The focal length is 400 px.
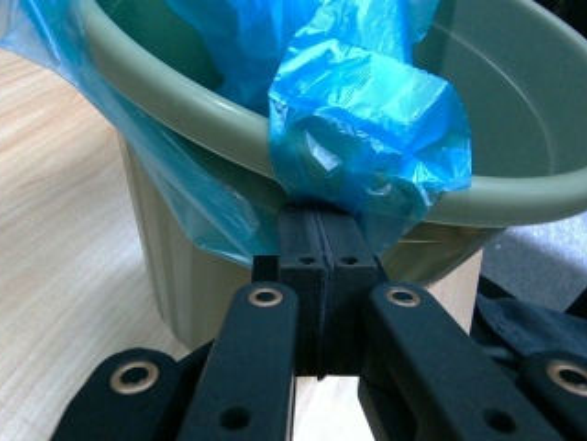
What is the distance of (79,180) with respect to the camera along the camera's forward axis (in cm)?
30.8

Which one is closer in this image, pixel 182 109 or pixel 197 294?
pixel 182 109

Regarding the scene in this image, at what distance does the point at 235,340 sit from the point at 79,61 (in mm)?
84

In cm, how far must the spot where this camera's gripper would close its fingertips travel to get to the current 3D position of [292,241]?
2.7

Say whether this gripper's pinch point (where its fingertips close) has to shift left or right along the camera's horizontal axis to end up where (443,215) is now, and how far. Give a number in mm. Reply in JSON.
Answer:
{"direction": "right", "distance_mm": 29}

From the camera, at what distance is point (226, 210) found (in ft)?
0.35

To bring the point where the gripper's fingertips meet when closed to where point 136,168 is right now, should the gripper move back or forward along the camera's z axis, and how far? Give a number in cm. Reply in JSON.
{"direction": "forward", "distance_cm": 3.8}

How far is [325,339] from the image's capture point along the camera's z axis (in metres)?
0.08

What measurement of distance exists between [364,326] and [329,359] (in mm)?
11

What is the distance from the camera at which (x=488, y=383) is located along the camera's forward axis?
55 millimetres

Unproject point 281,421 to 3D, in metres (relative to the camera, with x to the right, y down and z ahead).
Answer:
(-0.002, 0.025, 0.048)

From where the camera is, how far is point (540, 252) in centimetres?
129.0

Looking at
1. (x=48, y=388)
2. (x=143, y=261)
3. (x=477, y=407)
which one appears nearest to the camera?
(x=477, y=407)

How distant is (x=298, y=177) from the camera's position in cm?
8.9

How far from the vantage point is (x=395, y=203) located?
90mm

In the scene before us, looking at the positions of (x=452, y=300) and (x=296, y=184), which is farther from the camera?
(x=452, y=300)

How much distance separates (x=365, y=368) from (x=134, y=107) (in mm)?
79

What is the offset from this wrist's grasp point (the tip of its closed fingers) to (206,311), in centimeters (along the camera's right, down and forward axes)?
(-4.7, 3.8, 7.8)

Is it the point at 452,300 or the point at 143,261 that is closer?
the point at 143,261

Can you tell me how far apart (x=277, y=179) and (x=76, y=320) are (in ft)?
0.70

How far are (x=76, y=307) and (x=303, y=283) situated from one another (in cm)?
22.2

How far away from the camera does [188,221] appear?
4.93 inches

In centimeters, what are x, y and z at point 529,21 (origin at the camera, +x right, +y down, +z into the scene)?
(11.7, -9.9, 20.3)

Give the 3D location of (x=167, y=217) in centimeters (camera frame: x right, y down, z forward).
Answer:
(-5.0, -0.1, 15.6)

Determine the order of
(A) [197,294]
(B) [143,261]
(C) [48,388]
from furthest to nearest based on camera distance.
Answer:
1. (B) [143,261]
2. (C) [48,388]
3. (A) [197,294]

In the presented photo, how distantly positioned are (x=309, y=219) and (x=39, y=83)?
39.3 centimetres

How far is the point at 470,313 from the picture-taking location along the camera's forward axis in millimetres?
322
